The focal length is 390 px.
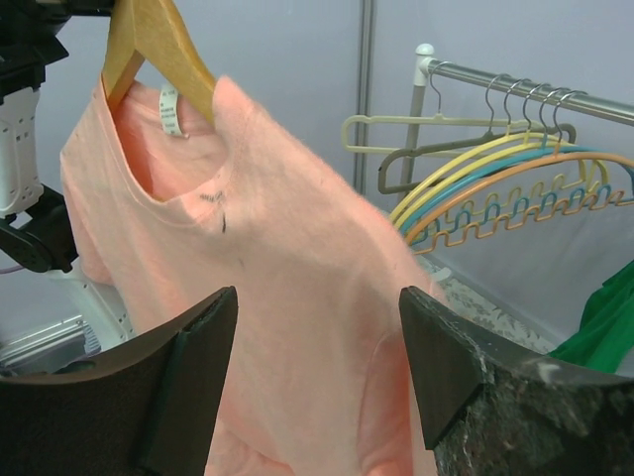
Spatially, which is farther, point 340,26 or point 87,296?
point 340,26

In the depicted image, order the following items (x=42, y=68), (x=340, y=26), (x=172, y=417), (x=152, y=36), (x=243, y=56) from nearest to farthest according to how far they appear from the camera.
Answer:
1. (x=172, y=417)
2. (x=152, y=36)
3. (x=42, y=68)
4. (x=243, y=56)
5. (x=340, y=26)

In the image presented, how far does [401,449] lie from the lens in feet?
0.639

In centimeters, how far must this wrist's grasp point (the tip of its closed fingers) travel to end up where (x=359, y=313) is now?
3.7

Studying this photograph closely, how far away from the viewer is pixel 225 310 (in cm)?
13.0

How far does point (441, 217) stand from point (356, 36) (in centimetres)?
61.9

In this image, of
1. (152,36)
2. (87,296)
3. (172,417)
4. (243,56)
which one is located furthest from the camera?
(243,56)

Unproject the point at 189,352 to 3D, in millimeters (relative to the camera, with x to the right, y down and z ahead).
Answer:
(-33, 27, 96)

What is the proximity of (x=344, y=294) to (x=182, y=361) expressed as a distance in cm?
9.8

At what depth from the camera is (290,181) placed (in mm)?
182

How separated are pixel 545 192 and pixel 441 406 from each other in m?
0.543

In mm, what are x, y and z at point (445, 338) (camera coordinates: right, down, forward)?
(31, 24, 97)

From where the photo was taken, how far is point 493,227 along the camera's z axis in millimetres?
553

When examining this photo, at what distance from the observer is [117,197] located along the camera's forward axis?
34.3 centimetres

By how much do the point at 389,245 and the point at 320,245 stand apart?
0.107 ft

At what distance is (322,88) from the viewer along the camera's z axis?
1.008 meters

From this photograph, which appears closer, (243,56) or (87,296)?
(87,296)

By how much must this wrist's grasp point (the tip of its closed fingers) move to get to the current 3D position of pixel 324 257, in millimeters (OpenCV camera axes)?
(2, -12, 29)

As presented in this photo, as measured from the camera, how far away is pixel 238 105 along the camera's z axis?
0.647 feet

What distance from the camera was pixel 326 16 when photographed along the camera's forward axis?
91.7 centimetres

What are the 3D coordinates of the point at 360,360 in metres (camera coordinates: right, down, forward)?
(0.019, 0.057, 0.187)

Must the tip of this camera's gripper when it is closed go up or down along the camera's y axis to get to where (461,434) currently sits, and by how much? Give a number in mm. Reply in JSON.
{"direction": "down", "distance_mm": 25}

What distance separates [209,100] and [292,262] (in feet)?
0.339

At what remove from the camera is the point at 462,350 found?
8.6 cm

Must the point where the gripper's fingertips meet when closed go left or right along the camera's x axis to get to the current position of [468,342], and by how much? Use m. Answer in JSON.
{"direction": "right", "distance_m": 0.035}

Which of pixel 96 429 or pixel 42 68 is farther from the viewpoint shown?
pixel 42 68

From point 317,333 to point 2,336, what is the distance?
963 mm
